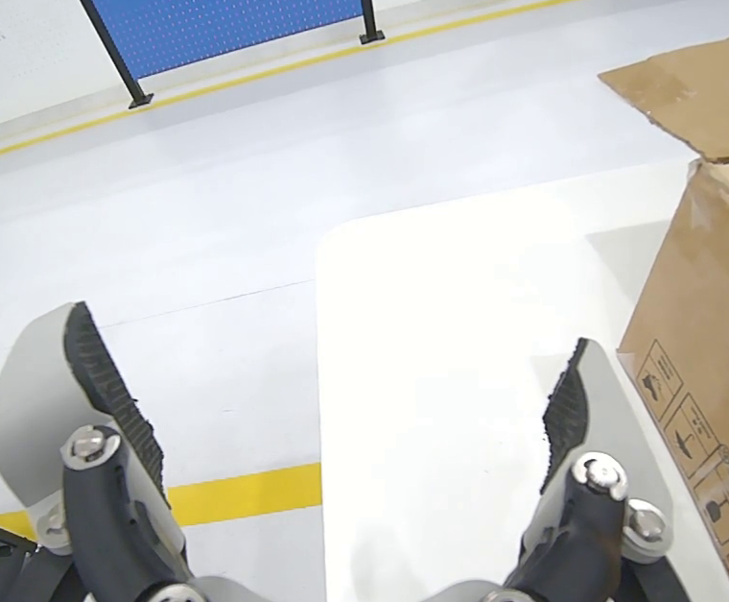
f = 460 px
**Question:** With the spot at 313,415 as zero, what's the depth of the spot at 112,37? Reply in plain English.
**Answer:** It's 1.30 metres deeper.

**Question:** Guess how far the spot at 279,385 is from the lens. Reply in plain English.
**Answer:** The camera is 1.21 metres from the spot at 279,385.

**Question:** From this vantage point, how far off is the spot at 528,227? Reply in plain English.
**Answer:** I'd say 0.45 metres.

**Question:** I'd like the distance from the camera to the spot at 364,370. Reply in plain English.
**Answer:** 0.37 metres from the camera.

**Question:** Looking at this photo, what's the depth of the spot at 38,142? Reply in plain English.
**Answer:** I'd say 2.59 metres.

**Question:** Is the spot at 15,196 nearer than 1.3 metres to the camera or not? Yes or no?
**Answer:** No

**Question:** Please determine how far apart the spot at 112,37 and the spot at 38,142 are. Reply in plain English.
**Answer:** Roughly 0.75 metres.

**Question:** What is the true 3D distance from the spot at 364,370 to the spot at 279,385? Reply in plain English.
**Answer:** About 0.89 metres, straight-line.

